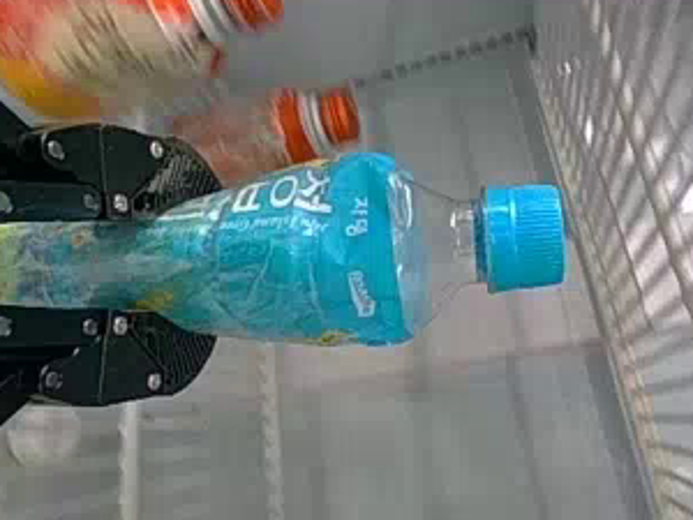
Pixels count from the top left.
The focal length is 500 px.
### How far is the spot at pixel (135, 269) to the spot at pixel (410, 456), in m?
0.309

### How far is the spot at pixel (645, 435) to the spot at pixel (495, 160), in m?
0.249

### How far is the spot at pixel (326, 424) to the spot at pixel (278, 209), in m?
0.319

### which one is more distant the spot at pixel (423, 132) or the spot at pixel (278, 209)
spot at pixel (423, 132)

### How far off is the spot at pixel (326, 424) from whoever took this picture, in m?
0.422

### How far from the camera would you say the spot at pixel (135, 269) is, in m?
0.158

